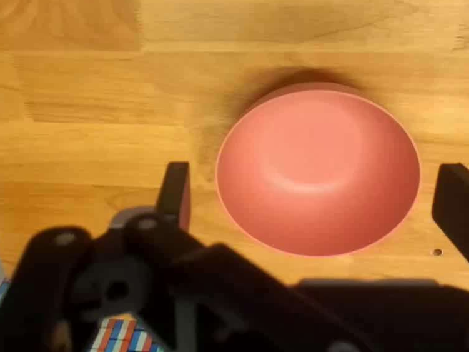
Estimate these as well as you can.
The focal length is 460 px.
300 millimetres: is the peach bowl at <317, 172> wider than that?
No.
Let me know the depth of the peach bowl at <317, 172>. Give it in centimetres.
45.6 centimetres.
